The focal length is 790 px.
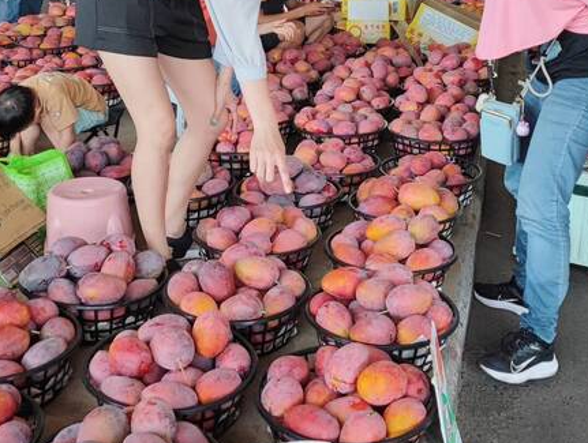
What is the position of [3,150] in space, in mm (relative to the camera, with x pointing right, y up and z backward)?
(-1220, 303, -3413)

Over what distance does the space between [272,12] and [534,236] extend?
248 centimetres

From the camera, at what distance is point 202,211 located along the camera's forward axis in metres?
2.84

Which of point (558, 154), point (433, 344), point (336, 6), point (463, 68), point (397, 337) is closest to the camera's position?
point (433, 344)

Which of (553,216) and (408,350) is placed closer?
(408,350)

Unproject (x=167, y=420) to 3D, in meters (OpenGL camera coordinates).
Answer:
(-0.23, -0.36, -1.48)

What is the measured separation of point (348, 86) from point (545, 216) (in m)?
1.74

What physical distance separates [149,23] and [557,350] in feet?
5.51

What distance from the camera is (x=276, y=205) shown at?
2540 millimetres

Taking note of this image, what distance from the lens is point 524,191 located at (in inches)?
90.6

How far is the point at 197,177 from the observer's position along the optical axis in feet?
8.64

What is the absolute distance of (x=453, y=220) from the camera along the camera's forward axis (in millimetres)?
2755

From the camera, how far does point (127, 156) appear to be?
3238 millimetres

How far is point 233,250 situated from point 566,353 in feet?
4.01

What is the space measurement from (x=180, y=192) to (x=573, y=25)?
1.33 meters

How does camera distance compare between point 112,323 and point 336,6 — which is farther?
point 336,6

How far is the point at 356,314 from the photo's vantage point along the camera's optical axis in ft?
6.42

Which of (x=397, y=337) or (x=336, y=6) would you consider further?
(x=336, y=6)

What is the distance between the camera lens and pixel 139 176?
2421 millimetres

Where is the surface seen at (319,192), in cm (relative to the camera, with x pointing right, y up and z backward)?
(9, 10, -276)

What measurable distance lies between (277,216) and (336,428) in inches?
39.5

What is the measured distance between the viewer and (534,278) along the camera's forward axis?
7.70 feet

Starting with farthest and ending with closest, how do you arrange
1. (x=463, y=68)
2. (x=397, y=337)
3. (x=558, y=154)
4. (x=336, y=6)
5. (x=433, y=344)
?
(x=336, y=6), (x=463, y=68), (x=558, y=154), (x=397, y=337), (x=433, y=344)
